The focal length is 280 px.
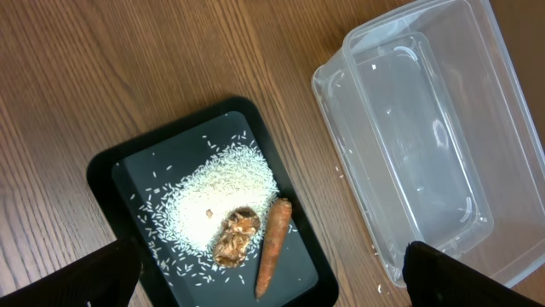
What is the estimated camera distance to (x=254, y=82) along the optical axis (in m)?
0.346

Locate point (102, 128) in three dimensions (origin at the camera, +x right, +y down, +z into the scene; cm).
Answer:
(-19.1, -2.9, 30.6)

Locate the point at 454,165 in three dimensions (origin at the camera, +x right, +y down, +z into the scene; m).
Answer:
(0.270, 0.015, 0.410)

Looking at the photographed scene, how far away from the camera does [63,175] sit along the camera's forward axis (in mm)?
296

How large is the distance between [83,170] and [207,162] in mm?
133

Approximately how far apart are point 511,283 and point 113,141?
0.464 meters

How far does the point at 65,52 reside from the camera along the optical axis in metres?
0.299

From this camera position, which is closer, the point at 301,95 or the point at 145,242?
the point at 145,242

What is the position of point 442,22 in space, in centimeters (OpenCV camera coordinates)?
(21.8, -17.1, 35.4)

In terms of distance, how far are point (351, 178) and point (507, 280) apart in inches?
7.79

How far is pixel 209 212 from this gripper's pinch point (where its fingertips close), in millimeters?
249

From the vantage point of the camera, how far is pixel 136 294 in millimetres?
310

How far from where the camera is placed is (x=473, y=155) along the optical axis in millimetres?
401

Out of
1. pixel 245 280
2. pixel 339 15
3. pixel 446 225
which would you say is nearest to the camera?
pixel 245 280

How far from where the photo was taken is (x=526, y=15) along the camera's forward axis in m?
0.398

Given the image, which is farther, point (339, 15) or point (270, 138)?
point (339, 15)

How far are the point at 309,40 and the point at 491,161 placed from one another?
0.296 metres

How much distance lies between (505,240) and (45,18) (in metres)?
0.682

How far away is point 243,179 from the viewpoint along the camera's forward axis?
33.9 cm

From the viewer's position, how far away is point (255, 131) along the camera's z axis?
342 millimetres

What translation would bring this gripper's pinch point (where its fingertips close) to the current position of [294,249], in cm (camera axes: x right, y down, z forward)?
(2.7, 8.7, 25.8)

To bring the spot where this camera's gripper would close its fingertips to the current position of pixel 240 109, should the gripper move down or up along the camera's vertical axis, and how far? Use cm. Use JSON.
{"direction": "up", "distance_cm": 8.8}

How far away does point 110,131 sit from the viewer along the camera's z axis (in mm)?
308

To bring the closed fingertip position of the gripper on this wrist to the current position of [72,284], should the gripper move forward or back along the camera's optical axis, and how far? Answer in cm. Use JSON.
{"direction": "back", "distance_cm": 3.1}

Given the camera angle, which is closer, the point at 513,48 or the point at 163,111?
the point at 163,111

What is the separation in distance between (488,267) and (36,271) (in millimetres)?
604

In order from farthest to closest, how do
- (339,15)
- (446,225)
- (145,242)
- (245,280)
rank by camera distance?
(446,225) > (339,15) > (245,280) > (145,242)
